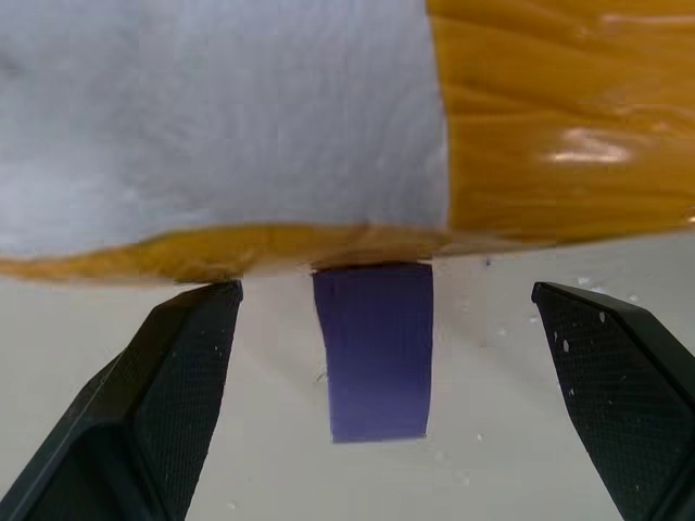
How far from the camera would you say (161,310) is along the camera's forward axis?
0.07 meters

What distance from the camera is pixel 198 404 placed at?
0.07 meters

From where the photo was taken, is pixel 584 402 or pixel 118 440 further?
pixel 584 402

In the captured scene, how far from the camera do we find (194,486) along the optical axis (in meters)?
0.07

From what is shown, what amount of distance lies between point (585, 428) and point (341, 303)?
0.174 feet

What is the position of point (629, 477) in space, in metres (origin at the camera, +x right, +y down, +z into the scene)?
(0.046, 0.035, 0.069)

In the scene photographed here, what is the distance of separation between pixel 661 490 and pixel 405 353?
0.05m

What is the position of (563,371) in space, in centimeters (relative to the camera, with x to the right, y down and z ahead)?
(4.6, 2.3, 9.0)

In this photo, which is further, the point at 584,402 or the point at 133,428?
the point at 584,402

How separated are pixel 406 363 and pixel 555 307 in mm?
35

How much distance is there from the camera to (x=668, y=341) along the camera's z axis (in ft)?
0.23

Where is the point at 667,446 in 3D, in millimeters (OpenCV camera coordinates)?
(46, 27, 61)

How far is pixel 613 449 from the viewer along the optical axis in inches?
2.86

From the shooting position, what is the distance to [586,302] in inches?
3.27

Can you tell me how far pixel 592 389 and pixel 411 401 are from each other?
0.04 metres

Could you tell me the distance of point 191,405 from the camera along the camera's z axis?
7.1 centimetres

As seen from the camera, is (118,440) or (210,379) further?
(210,379)

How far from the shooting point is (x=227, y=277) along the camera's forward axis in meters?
0.09

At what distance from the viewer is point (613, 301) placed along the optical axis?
0.08m

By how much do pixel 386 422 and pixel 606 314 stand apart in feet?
0.17

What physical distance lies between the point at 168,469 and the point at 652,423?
7.3cm
